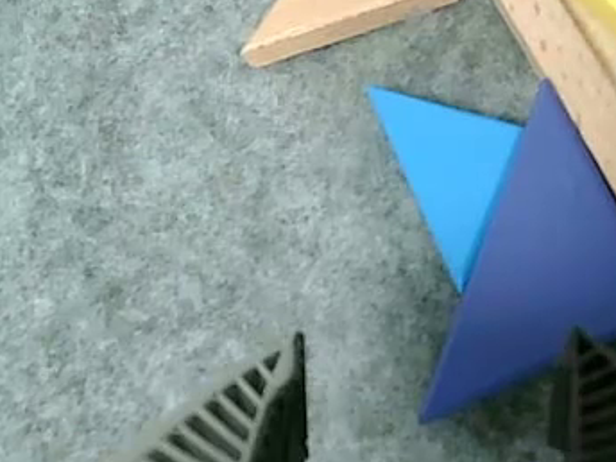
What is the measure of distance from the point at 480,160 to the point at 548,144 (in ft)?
0.04

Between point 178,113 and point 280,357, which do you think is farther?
point 178,113

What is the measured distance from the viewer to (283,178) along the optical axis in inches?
6.39

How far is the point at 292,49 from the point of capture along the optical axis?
0.17 meters

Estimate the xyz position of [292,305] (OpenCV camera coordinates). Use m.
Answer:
(-0.003, 0.014, 0.156)

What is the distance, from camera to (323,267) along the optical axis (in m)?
0.15

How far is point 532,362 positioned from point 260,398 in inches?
1.87

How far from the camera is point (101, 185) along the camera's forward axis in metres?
0.18

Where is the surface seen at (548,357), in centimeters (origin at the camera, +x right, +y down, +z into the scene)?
(3.8, 2.0, 12.8)

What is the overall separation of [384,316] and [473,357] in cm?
2.2

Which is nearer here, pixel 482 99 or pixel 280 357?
pixel 280 357

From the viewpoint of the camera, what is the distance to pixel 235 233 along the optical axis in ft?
0.54

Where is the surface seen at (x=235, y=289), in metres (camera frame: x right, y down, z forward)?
(-0.014, 0.011, 0.161)

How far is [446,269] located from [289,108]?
47 millimetres

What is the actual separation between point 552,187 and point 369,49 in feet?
0.16

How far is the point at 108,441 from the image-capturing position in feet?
0.54

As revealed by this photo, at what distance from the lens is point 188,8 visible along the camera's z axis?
180 mm

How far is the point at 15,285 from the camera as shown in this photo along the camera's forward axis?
7.08 inches

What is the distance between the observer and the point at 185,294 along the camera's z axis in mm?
164

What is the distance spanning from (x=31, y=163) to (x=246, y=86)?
5.3 cm

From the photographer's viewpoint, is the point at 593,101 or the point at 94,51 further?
the point at 94,51
